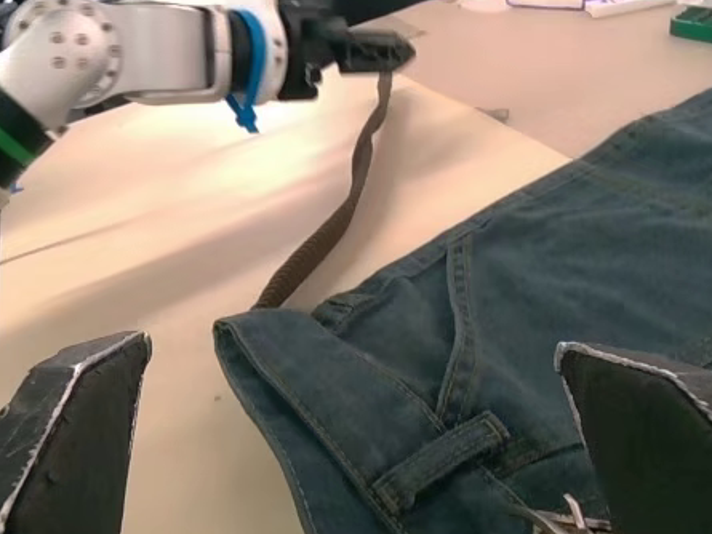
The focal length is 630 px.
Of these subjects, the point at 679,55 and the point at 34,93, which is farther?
the point at 679,55

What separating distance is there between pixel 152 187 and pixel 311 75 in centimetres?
18.1

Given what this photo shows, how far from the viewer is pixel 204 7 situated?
1.141 ft

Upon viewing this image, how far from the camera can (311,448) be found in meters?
0.24

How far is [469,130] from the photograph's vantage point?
1.617 ft

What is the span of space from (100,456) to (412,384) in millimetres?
206

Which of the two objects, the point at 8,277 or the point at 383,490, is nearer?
the point at 383,490

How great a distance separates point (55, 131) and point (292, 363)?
182mm

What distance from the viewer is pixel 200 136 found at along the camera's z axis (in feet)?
1.89

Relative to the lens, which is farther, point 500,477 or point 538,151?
point 538,151

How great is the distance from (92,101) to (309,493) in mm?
234

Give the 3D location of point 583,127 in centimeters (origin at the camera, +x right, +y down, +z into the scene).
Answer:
(16.3, -10.1, 46.5)

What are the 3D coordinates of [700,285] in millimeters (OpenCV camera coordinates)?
(161, 9, 302)

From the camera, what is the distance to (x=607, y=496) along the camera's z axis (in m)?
0.09

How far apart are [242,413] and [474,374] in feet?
0.36

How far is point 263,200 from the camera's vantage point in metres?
0.46

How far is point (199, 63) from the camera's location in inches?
13.84

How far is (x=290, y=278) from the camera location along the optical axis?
1.142 feet

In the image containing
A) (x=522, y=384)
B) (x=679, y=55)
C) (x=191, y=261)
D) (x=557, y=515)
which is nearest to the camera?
(x=557, y=515)

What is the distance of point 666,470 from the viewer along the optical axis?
77 millimetres

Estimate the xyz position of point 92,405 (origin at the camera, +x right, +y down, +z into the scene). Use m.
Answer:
(-0.032, 0.017, 0.073)

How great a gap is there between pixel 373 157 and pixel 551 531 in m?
0.34

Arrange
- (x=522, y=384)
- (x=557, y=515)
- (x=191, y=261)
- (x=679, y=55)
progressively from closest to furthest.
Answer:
1. (x=557, y=515)
2. (x=522, y=384)
3. (x=191, y=261)
4. (x=679, y=55)
